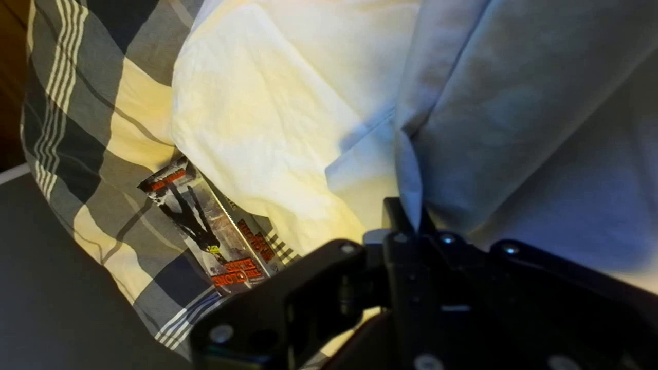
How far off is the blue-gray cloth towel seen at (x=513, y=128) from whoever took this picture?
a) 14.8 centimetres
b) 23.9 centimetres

a)

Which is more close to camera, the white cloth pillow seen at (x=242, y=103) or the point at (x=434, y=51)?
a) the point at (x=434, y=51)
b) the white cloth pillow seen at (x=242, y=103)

a)

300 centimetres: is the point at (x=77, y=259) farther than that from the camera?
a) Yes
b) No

b)

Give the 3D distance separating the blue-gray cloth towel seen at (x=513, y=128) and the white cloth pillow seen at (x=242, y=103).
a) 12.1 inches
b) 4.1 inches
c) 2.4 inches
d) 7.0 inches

d)

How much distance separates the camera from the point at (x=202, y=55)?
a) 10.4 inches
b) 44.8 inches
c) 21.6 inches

a)

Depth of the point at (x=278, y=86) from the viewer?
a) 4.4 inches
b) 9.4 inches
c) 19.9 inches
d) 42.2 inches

b)

